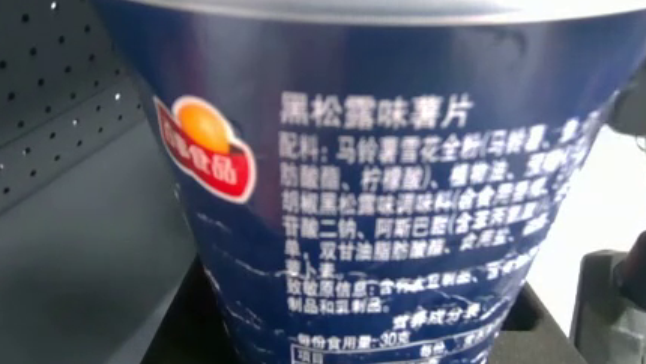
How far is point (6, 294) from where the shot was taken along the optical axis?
1.066 ft

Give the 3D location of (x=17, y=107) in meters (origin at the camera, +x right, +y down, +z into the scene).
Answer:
(-0.221, -0.054, 0.351)

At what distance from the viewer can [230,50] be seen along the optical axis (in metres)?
0.037

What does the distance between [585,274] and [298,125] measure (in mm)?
614

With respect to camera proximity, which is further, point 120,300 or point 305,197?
point 120,300

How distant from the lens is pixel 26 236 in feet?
1.192

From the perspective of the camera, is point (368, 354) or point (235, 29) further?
point (368, 354)

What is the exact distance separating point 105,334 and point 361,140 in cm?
33.4

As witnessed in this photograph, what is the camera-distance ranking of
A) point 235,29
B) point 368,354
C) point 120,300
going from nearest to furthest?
point 235,29, point 368,354, point 120,300

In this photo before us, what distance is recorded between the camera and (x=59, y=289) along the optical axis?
336 millimetres

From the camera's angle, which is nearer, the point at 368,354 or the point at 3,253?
the point at 368,354

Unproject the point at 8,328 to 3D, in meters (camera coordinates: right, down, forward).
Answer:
(-0.204, 0.095, 0.307)

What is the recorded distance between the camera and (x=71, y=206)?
39.4cm

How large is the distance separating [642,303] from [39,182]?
0.602 m

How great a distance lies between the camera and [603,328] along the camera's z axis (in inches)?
20.08

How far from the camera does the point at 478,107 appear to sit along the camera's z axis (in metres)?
0.038

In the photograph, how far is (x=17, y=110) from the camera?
0.352 m

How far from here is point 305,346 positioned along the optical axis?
0.189 feet

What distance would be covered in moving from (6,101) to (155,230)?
0.141m

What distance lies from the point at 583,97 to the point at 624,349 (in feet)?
1.841

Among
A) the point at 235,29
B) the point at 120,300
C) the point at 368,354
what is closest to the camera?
the point at 235,29

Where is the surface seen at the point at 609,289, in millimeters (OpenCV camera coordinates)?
(319, 120, 553)
